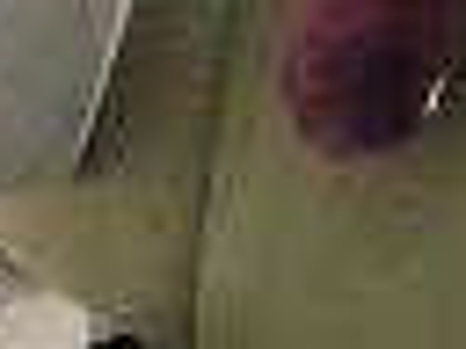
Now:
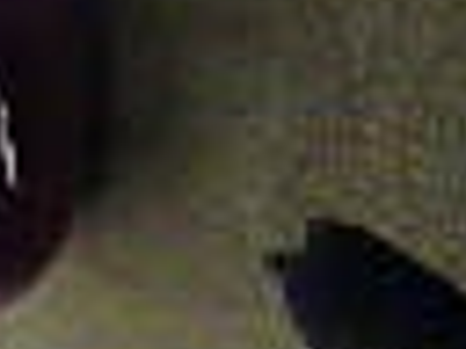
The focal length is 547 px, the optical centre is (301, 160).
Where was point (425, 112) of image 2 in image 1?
out of view
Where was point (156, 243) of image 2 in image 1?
[413, 148]
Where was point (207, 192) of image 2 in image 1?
[459, 134]
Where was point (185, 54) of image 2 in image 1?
out of view
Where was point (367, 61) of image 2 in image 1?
out of view
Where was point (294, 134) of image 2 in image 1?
out of view
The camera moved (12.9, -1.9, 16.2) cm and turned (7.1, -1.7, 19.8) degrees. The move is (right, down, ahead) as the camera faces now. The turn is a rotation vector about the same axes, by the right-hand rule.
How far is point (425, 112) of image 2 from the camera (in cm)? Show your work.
In image 1: out of view, so can't triangulate
Estimated depth ≈ 12.5 cm
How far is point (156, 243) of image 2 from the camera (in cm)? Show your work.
In image 1: (413, 148)
Lens distortion: small
Corrected for the turn = (413, 148) rotated by (-7.1, 1.7, -19.8) degrees = (431, 174)
Disparity in x = 431 - 156 = 275 px
Pixels from centre = 431 - 301 = 130 px
Depth = (focal length × move right - pixels from centre × move ahead) / disparity = (547 × 12.9 - 130 × 16.2) / 275 = (7056.3 - 2106) / 275 = 4950.3 / 275 = 18.0 cm
